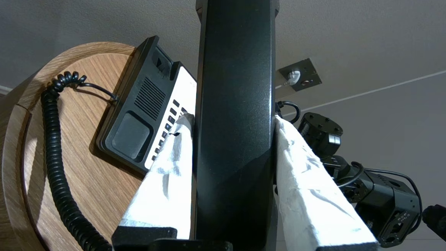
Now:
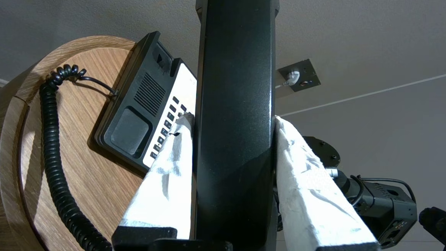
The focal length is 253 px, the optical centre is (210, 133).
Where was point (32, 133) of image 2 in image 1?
[34, 140]
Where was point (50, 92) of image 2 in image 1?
[51, 99]
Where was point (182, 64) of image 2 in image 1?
[181, 67]
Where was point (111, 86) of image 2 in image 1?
[112, 91]
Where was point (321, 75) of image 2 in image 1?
[321, 74]
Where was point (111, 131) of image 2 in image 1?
[113, 136]
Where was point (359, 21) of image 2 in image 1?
[358, 19]
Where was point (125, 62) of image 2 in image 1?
[125, 67]
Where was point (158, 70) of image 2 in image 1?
[157, 74]
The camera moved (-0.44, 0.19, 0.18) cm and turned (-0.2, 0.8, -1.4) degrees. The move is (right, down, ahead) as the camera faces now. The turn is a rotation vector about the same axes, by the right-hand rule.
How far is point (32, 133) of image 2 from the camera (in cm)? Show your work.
In image 1: (34, 140)
Lens distortion: small
With the camera's turn undone = (34, 140) rotated by (0.2, -0.8, 1.4) degrees = (29, 135)
Parallax in x = 29 - 32 = -3 px, too small to triangulate
Depth ≈ 26.9 cm
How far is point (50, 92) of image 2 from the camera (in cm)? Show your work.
In image 1: (51, 99)
Lens distortion: small
With the camera's turn undone = (51, 99) rotated by (0.2, -0.8, 1.4) degrees = (47, 94)
Parallax in x = 47 - 50 = -3 px, too small to triangulate
Depth ≈ 29.2 cm
